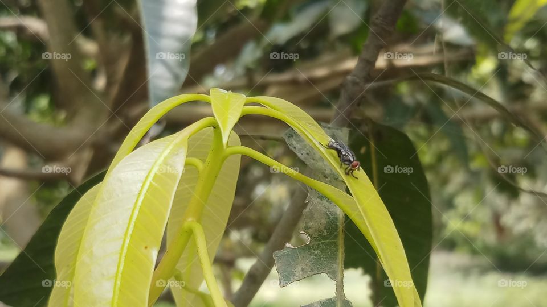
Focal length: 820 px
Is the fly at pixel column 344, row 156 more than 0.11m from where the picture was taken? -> yes
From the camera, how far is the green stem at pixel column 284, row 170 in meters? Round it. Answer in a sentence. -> From the viewpoint of this photo, the green stem at pixel column 284, row 170 is 0.17m away.
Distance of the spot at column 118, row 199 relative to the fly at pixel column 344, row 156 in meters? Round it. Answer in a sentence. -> The fly at pixel column 344, row 156 and the spot at column 118, row 199 are 0.05m apart.
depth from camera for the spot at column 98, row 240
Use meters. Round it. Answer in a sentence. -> The photo places the spot at column 98, row 240 at a depth of 0.14m.
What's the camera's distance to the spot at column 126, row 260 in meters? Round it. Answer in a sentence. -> From where the picture was taken, the spot at column 126, row 260 is about 0.14m away.
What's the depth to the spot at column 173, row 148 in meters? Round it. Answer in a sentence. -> The spot at column 173, row 148 is at a depth of 0.16m.
